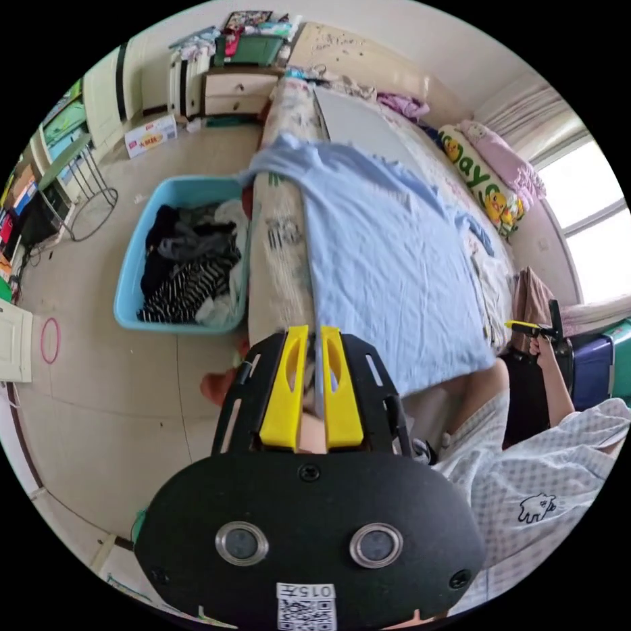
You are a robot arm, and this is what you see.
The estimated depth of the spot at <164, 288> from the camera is 42.9 cm.
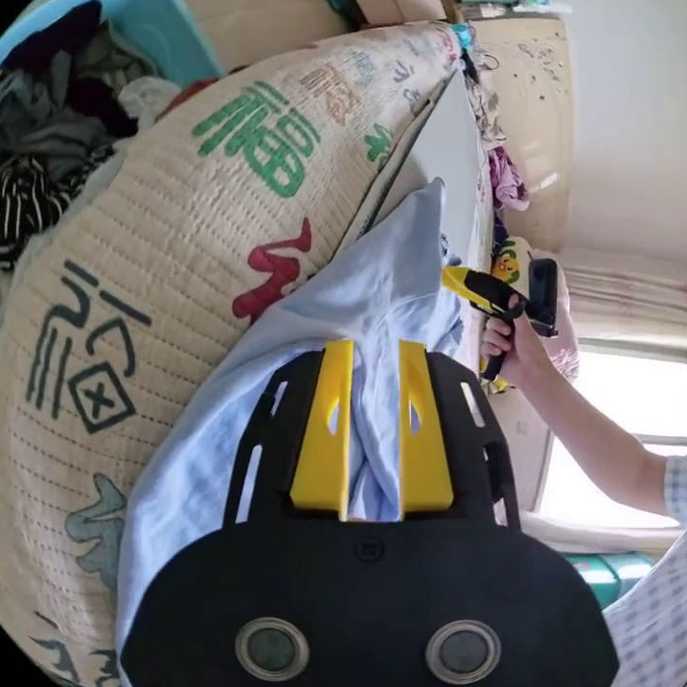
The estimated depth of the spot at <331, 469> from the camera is 7.0 cm.
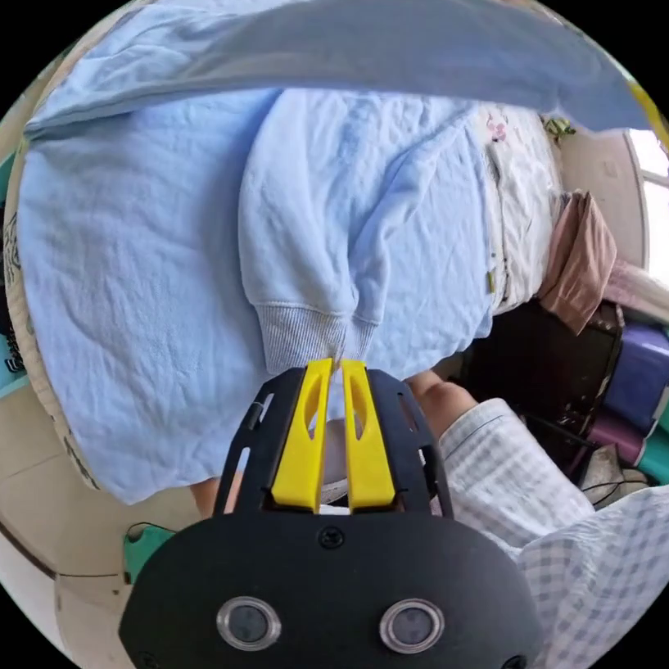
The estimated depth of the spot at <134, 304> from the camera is 13.9 cm.
